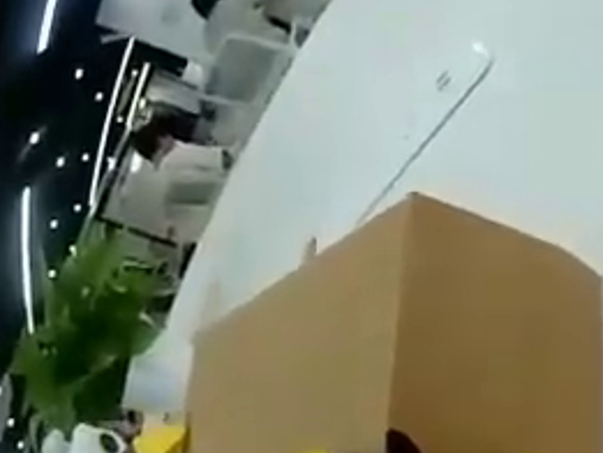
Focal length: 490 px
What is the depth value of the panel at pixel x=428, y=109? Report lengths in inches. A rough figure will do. 13 inches from the camera.
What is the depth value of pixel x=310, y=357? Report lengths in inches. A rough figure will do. 6 inches from the camera.
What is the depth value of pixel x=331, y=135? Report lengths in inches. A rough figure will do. 21 inches from the camera.
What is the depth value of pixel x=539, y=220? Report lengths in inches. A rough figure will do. 8 inches from the camera.
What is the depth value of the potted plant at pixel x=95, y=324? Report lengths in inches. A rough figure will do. 27 inches from the camera.
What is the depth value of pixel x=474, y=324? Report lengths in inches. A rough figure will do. 5 inches from the camera.
